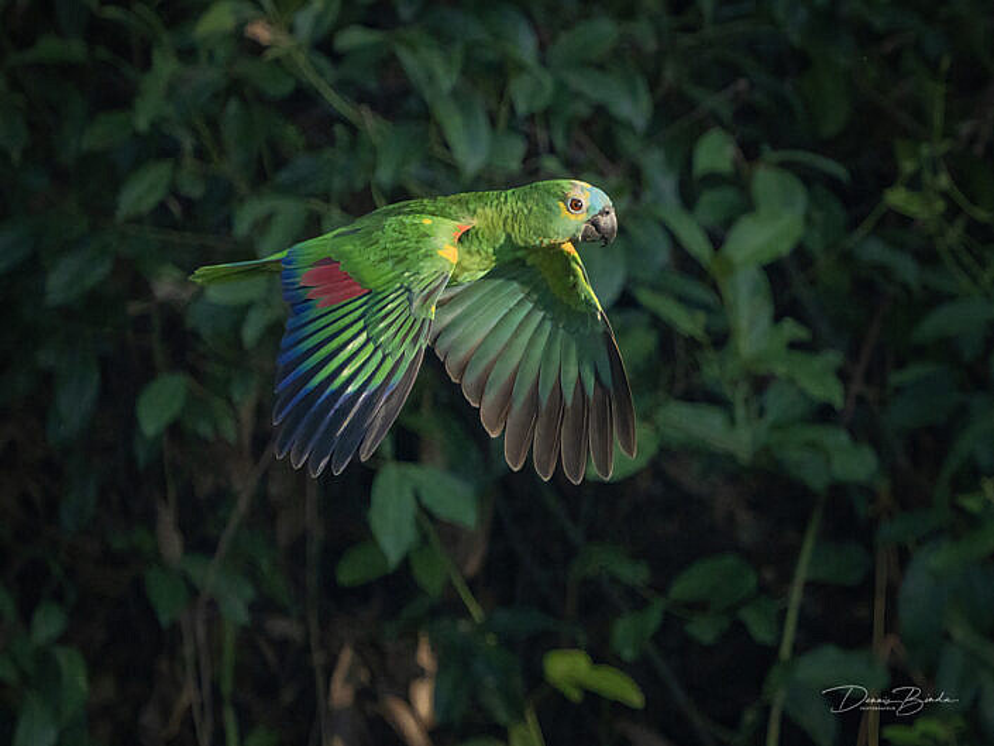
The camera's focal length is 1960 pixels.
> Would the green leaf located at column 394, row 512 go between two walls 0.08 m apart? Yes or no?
yes
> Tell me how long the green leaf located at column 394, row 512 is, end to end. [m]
0.09 m
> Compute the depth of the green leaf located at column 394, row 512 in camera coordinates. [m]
1.72 m
